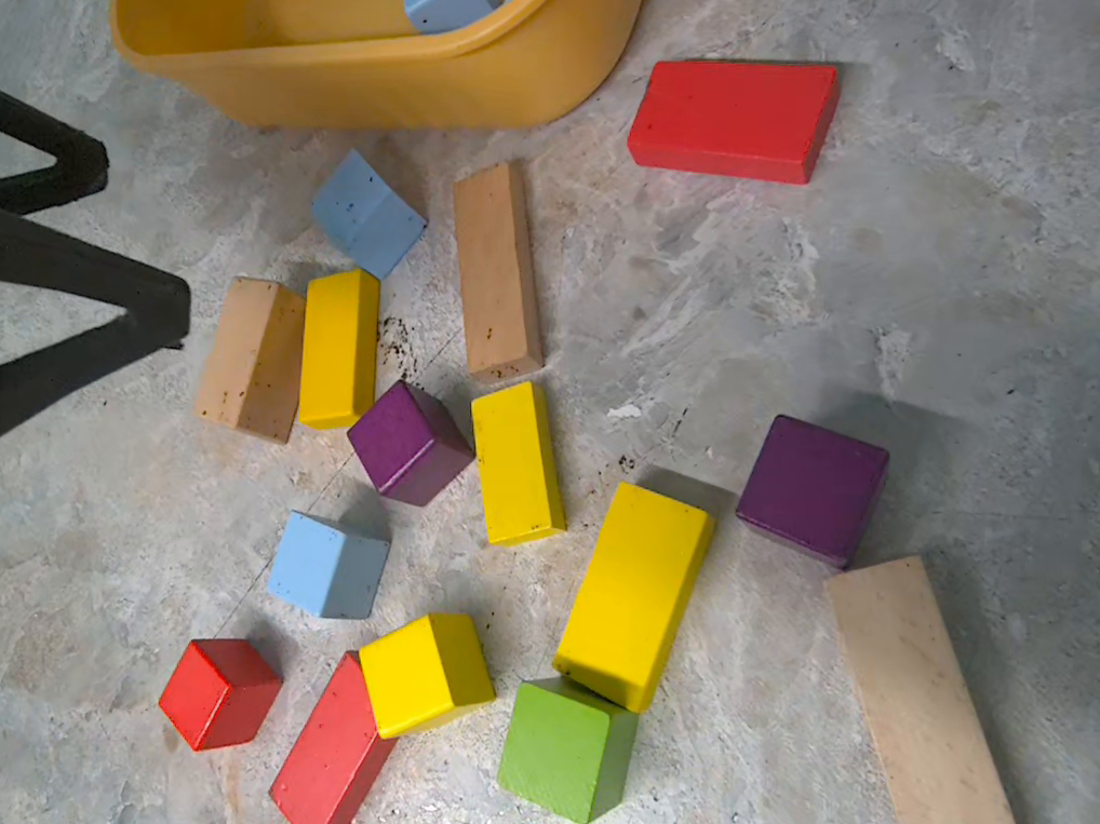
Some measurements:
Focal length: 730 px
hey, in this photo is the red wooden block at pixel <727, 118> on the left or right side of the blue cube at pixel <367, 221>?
Right.

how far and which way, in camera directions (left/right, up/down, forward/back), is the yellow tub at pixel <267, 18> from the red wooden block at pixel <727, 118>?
Left: 185 millimetres, up: 108 millimetres and forward: 132 millimetres.

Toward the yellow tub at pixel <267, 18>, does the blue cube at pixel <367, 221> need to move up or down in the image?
Up.

